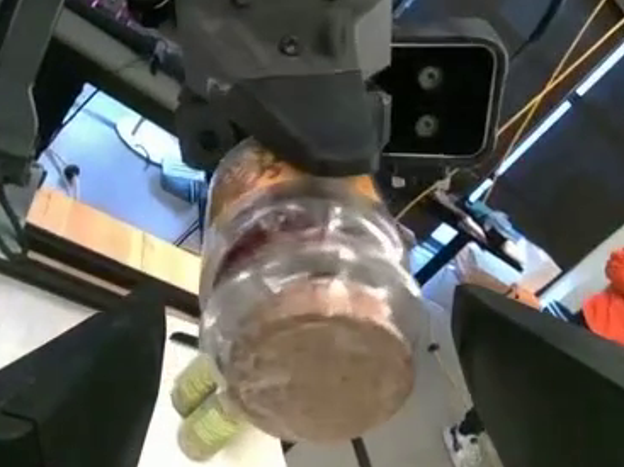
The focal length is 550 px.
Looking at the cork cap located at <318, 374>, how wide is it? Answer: Around 3 cm.
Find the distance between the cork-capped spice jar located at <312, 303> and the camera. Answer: Around 9 cm.
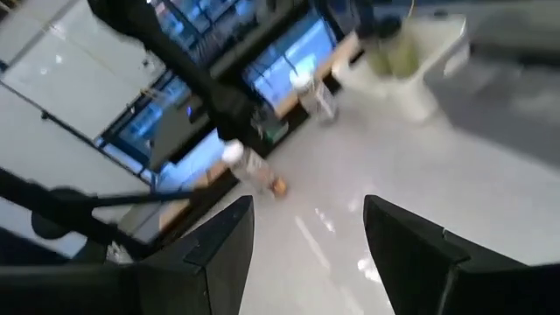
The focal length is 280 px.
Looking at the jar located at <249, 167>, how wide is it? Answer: Around 5 cm.
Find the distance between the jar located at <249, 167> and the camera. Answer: Around 51 cm.
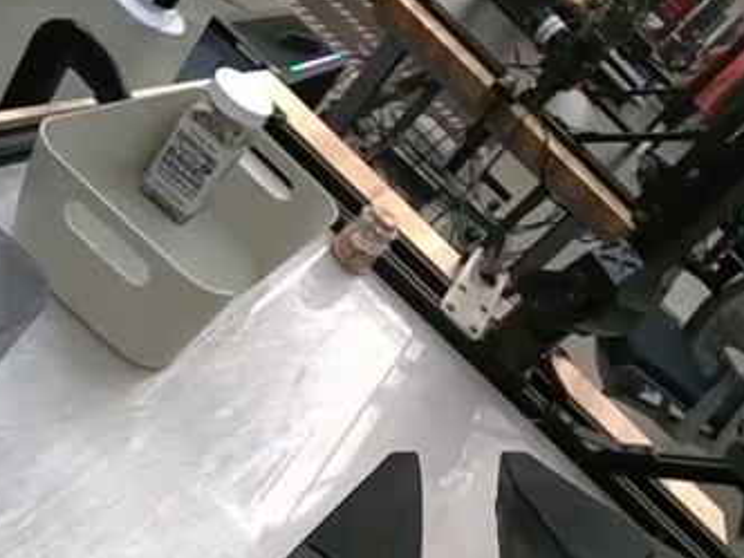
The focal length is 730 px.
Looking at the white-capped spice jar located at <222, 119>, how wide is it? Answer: Around 5 cm.
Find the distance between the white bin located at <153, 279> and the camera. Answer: Around 39 cm.
